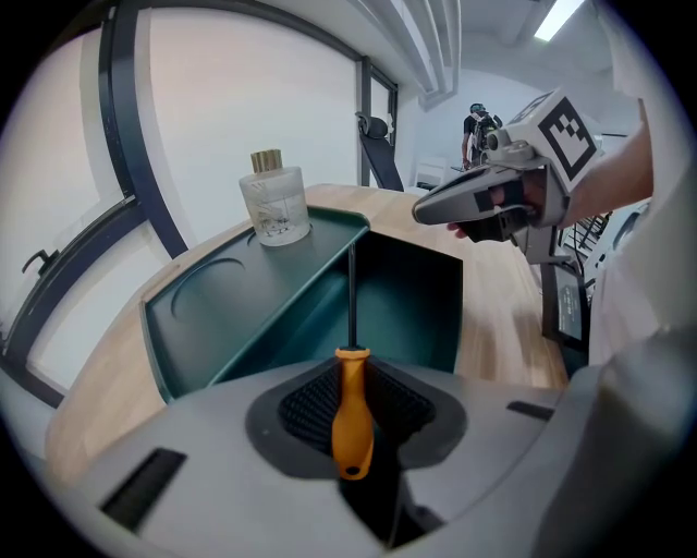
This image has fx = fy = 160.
(1) Work out which of the spot at pixel [312, 232] and the spot at pixel [280, 257] is closer to the camera. Answer in a sentence.
Solution: From the camera's viewpoint, the closer of the spot at pixel [312, 232] and the spot at pixel [280, 257] is the spot at pixel [280, 257].
(2) Work out which of the open drawer located at [410, 304] and the spot at pixel [436, 239] is closer to the camera. Answer in a sentence.
Solution: From the camera's viewpoint, the closer of the open drawer located at [410, 304] and the spot at pixel [436, 239] is the open drawer located at [410, 304].
(3) Work out which of the spot at pixel [325, 253] and the spot at pixel [318, 134] is closer to the camera. Answer in a sentence.
Solution: From the camera's viewpoint, the closer of the spot at pixel [325, 253] and the spot at pixel [318, 134] is the spot at pixel [325, 253].
